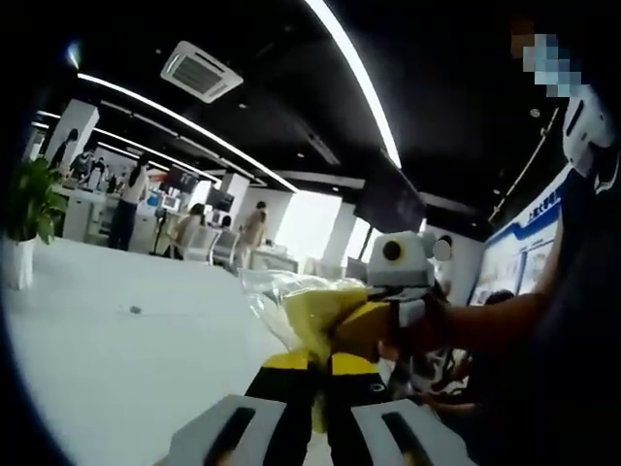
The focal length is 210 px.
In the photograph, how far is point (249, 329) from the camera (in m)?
0.59

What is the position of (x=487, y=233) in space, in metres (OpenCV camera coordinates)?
(3.136, -0.331, 2.920)

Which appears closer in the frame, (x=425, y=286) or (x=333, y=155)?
(x=425, y=286)

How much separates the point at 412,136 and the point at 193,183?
316.8 centimetres

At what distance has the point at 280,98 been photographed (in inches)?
82.72

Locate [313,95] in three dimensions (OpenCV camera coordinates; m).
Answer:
(-0.084, -1.882, 1.969)

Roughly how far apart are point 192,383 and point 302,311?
1.171 feet

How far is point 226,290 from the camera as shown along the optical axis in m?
0.82

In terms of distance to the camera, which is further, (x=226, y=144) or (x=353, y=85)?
(x=226, y=144)

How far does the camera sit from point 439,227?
135.40 inches

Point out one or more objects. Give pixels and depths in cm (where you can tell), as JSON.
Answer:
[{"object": "clear plastic wrapper", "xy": [264, 291]}, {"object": "potted plant", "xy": [24, 228]}, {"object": "white worktop", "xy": [107, 369]}, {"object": "yellow silicone block", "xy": [315, 316], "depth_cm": 11.3}]

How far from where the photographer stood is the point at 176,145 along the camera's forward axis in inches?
152.03

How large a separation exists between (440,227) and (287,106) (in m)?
3.32

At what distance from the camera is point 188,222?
211.3 centimetres

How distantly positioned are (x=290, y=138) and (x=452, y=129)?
2498 mm

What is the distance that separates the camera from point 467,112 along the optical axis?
1.30 metres

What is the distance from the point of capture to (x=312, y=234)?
15.383 ft

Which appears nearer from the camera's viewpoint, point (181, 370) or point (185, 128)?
point (181, 370)
